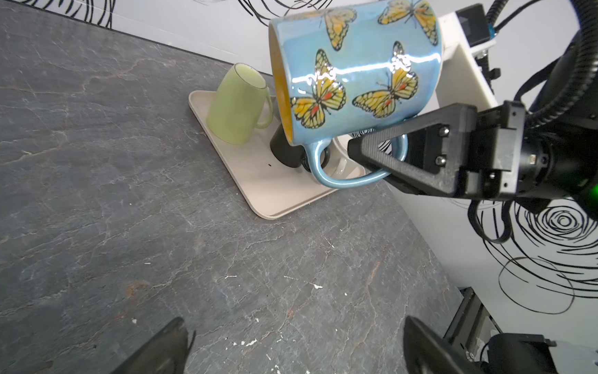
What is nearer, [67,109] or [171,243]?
[171,243]

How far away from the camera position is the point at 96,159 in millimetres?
276

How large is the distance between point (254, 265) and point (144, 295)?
126mm

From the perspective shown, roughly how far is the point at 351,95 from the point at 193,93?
1.159 feet

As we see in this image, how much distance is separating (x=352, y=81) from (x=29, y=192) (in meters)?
0.318

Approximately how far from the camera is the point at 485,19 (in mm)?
192

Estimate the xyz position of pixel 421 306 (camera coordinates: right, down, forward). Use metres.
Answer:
(0.244, 0.223, 0.457)

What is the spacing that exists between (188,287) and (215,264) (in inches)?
1.51

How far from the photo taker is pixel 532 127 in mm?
184

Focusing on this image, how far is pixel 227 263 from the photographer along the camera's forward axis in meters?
0.292

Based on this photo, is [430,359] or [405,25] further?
[405,25]

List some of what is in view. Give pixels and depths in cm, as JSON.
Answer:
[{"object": "green mug", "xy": [236, 107], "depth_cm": 37.1}, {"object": "dark cup", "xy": [283, 152], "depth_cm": 45.2}, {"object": "tray", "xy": [254, 185], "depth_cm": 39.0}]

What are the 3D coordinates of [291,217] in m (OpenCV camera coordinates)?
(-0.014, 0.051, 0.399)

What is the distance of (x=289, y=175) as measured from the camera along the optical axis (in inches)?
17.95

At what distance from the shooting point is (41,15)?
35.1 cm

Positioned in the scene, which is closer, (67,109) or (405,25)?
(405,25)

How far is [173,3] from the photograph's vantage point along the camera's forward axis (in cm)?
46.7

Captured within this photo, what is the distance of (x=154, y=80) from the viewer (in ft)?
1.324
